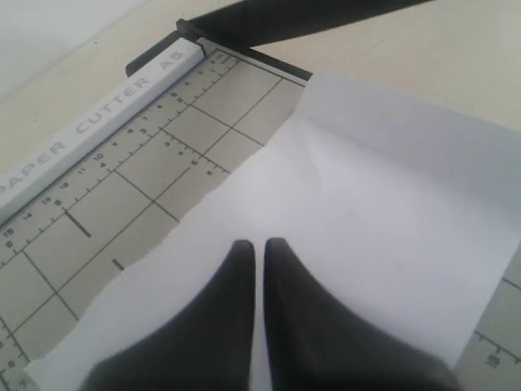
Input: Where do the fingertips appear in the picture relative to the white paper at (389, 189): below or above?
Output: below
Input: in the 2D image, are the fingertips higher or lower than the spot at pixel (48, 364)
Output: higher
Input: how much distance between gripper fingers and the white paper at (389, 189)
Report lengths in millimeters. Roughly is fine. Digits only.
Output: 66
